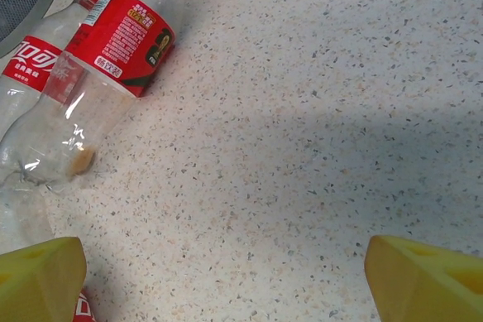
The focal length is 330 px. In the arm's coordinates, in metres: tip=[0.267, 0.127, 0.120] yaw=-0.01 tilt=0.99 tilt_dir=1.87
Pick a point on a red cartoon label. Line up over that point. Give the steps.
Red cartoon label: pixel (123, 39)
Spot straight below the gripper: (308, 273)
Offset right in the image ~ -0.107 m
Offset up in the image ~ 0.166 m
Image right, in the arm's axes = (cos(yaw), sin(yaw)) = (cos(-0.01), sin(-0.01)) = (1.000, -0.010)
Image up, in the arm's axes = (-sin(yaw), cos(yaw)) = (0.010, 1.000)
Move = offset right * image right + offset up * image up = -0.107 * (1.000, -0.010) + 0.166 * (0.010, 1.000) = (-0.105, 0.167) m
New position = tip + move = (0.267, 0.127) + (-0.105, 0.167) = (0.162, 0.294) m
Distance to move = sqrt((-0.105)**2 + 0.167**2) = 0.197 m
Lined up to begin with (within 0.02 m)? 0.197 >= 0.02, so no
